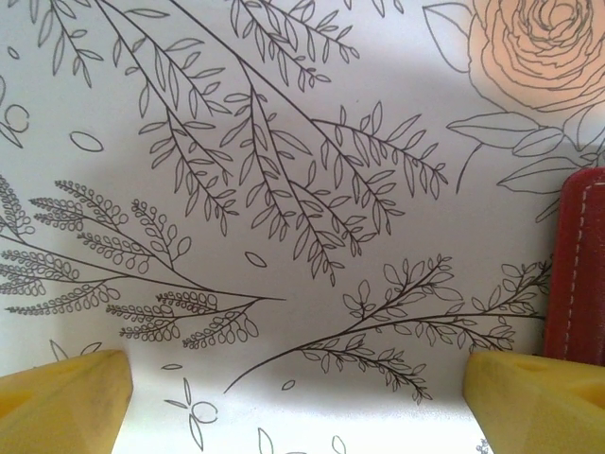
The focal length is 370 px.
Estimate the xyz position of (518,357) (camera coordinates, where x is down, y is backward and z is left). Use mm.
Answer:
(30, -83, -49)

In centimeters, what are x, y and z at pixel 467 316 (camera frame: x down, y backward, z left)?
(2.2, -8.9, -3.9)

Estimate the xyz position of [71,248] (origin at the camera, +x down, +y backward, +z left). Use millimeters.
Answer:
(5, -89, 57)

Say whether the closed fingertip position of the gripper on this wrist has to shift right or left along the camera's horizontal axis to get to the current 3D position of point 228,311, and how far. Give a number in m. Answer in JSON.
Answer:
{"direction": "left", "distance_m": 0.021}

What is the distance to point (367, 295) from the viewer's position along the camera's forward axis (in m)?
0.089

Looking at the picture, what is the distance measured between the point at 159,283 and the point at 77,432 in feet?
0.110

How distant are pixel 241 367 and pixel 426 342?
0.154ft

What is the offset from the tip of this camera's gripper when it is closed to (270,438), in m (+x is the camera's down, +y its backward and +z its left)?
(0.022, -0.003, 0.011)

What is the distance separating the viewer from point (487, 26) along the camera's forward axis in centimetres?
7.7

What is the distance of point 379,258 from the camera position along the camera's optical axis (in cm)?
8.7

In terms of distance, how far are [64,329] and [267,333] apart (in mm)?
52

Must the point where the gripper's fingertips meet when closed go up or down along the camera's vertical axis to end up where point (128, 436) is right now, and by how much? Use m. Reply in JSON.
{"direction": "down", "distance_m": 0.022}

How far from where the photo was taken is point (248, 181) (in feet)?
0.278

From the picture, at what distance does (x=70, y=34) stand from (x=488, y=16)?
0.090m

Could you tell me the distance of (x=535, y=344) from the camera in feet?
0.294

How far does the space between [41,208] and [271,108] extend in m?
0.061

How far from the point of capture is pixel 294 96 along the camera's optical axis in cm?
8.1

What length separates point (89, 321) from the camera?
93 millimetres

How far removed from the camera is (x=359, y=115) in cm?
8.1

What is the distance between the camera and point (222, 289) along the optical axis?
0.090 meters

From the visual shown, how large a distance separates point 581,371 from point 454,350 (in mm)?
25

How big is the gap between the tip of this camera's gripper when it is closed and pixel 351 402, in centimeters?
1.5
